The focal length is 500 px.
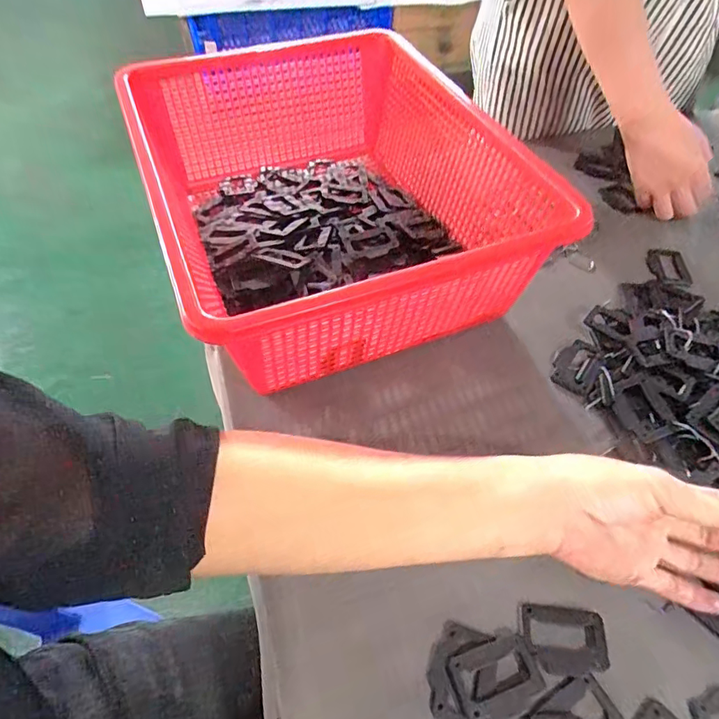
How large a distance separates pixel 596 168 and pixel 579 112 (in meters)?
0.098

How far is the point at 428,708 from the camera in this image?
0.293 metres

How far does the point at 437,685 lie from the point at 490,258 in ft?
0.896

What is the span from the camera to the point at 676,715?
294 mm

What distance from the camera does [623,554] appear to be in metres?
0.283

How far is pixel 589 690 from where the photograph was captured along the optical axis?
0.298 metres

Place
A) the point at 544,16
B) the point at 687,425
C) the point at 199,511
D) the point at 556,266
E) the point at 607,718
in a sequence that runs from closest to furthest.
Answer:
the point at 199,511
the point at 607,718
the point at 687,425
the point at 556,266
the point at 544,16

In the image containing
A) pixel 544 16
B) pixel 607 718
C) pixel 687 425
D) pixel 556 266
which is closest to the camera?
pixel 607 718

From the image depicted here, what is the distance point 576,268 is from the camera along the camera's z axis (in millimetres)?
536

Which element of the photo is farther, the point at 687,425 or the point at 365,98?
the point at 365,98

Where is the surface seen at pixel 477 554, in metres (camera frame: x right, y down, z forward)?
(0.064, 0.106, 0.274)

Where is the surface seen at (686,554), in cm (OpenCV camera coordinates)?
(19.9, 11.9, 30.6)

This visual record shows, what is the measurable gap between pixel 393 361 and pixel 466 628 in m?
0.214

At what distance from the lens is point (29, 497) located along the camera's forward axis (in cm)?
20.2

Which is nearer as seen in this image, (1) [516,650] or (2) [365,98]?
(1) [516,650]

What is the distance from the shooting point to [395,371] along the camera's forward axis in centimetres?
43.6

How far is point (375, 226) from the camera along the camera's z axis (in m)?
0.525

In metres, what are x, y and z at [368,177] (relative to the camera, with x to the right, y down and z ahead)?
(0.012, -0.225, 0.620)

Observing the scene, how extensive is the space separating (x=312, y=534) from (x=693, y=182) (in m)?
0.564

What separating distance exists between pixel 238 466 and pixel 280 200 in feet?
1.254

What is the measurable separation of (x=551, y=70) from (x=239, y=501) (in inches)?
26.15

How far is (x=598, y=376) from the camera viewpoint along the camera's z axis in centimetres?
42.7
